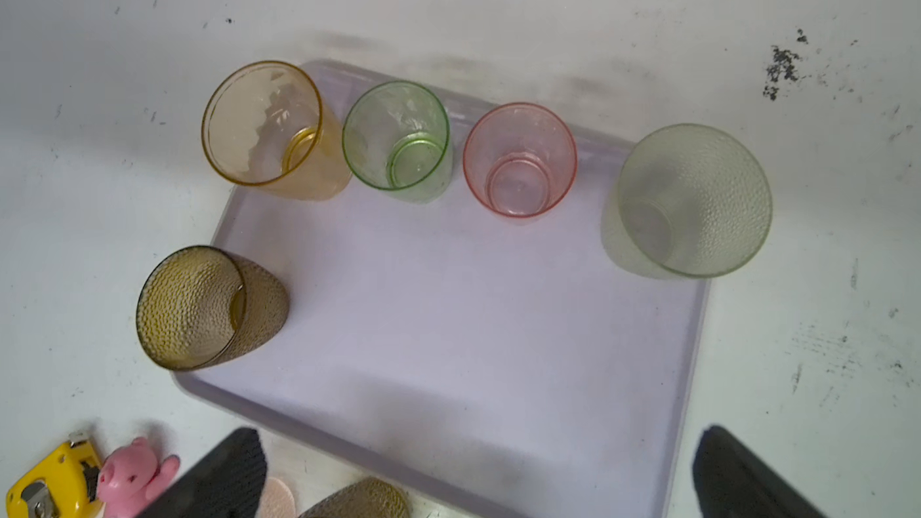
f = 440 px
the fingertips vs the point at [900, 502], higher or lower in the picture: Higher.
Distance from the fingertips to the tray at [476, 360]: 24.8 cm.
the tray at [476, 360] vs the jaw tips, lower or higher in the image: Higher.
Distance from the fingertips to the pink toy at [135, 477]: 35.4 cm.
